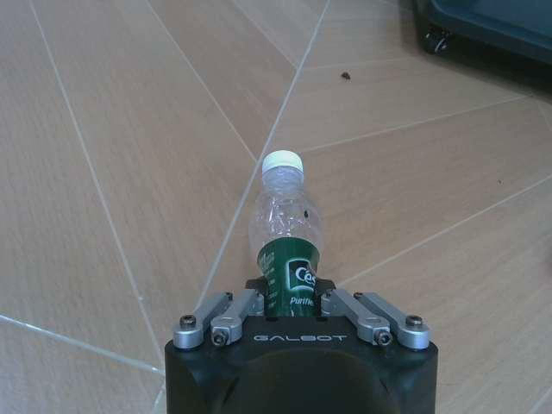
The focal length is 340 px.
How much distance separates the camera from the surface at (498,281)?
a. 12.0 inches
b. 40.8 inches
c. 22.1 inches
a
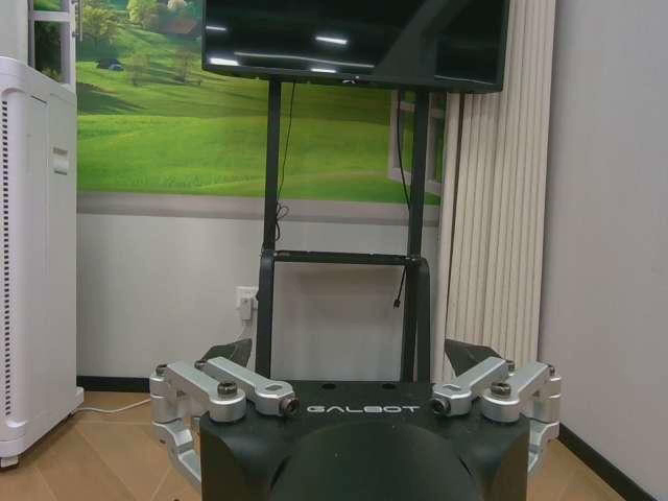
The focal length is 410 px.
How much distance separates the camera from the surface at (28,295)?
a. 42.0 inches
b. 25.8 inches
a
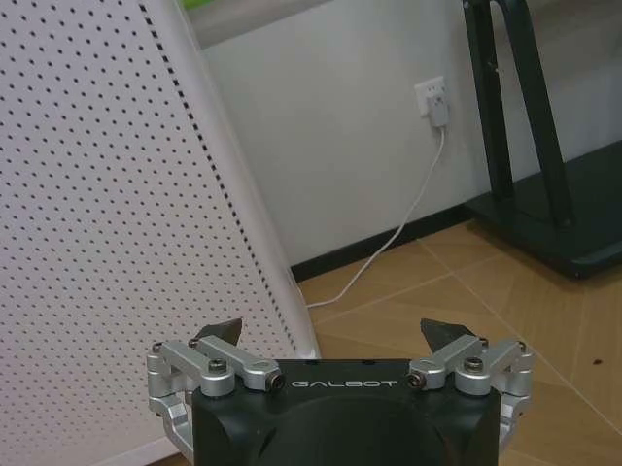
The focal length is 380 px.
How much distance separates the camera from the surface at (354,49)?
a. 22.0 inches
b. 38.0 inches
b
